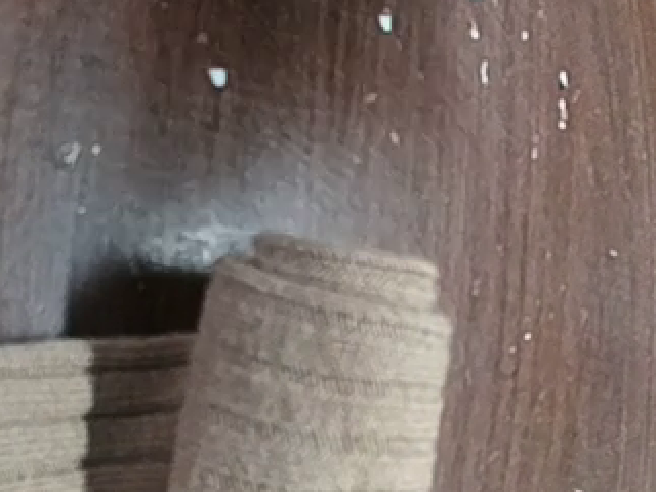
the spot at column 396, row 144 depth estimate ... 5.0 inches
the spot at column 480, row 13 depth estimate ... 5.9 inches
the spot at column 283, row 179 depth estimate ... 4.3 inches
